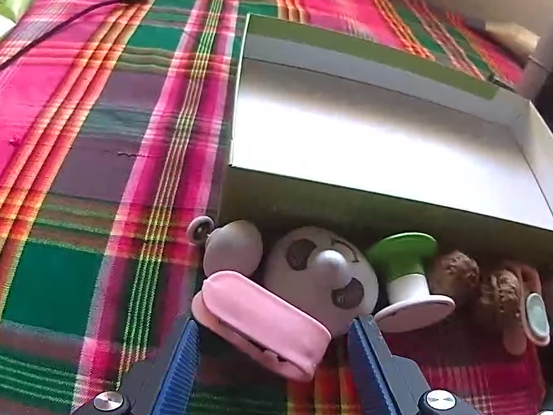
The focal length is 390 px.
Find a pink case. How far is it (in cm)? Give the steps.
Position in the image: (263, 325)
Opposite edges: (201, 288), (319, 361)
Size in the image = √((319 - 201)² + (361 - 288)²) = 139 px
Actual size ≈ 4.5 cm
Distance from the camera = focal length × actual size / size in the image = 390 × 4.5 / 139 = 12.6 cm
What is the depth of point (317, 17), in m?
0.326
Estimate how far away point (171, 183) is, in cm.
17.6
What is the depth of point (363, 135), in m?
0.228
